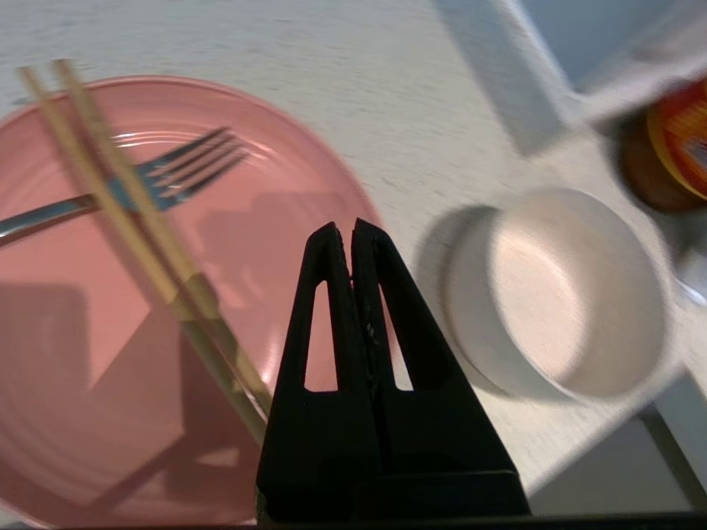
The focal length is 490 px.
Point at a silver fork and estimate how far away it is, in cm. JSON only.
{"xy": [186, 169], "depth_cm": 26.2}
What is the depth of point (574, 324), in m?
0.300
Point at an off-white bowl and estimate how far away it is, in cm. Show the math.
Location: (552, 288)
Endpoints: (462, 351), (649, 257)
Apparent size = √((649 - 462)² + (351 - 257)²) = 209 px
Real size ≈ 11.9 cm
Distance from the camera = focal length × real size / apparent size = 490 × 11.9 / 209 = 27.9 cm
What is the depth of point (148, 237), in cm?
24.2
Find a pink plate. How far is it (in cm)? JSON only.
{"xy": [74, 413], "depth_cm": 21.0}
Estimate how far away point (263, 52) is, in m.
0.313
